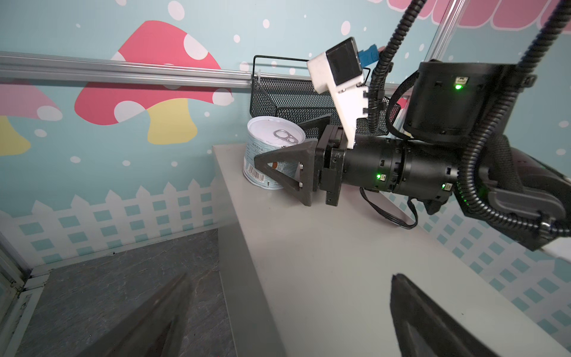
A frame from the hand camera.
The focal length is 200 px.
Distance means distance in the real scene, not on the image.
From the spot at (377, 318) to the spot at (219, 284) it is eighteen inches.
The Euclidean distance from the spot at (337, 39) to the spot at (252, 186) measures twenty inches.
Looking through the camera, the spot at (457, 189) is about seven inches away.
The spot at (377, 318) sits six inches from the camera.
The distance between the lens and the spot at (337, 39) is twenty-two inches.
From the camera's viewpoint, the closer of the spot at (219, 284) and the spot at (167, 68) is the spot at (167, 68).
In the comparison between the spot at (68, 136) and the spot at (252, 186), the closer to the camera is the spot at (252, 186).
The real-world distance between the spot at (68, 136) and the spot at (457, 189) is approximately twenty-five inches.
